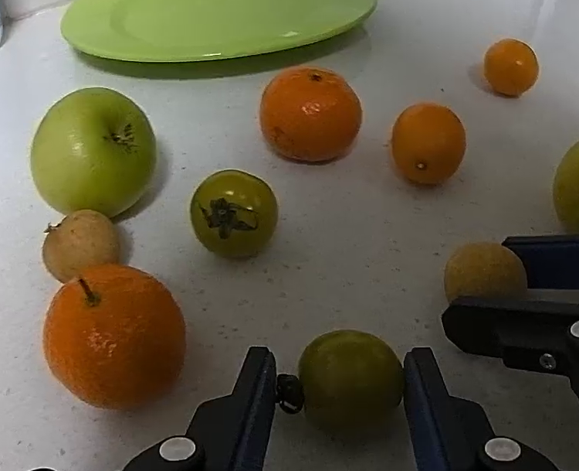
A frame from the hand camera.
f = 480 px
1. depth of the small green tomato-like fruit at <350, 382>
107 millimeters
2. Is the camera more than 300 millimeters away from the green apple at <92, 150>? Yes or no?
No
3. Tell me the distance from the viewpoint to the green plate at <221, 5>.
312 millimeters
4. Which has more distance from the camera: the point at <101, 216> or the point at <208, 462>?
The point at <101, 216>
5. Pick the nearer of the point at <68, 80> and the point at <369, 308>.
The point at <369, 308>
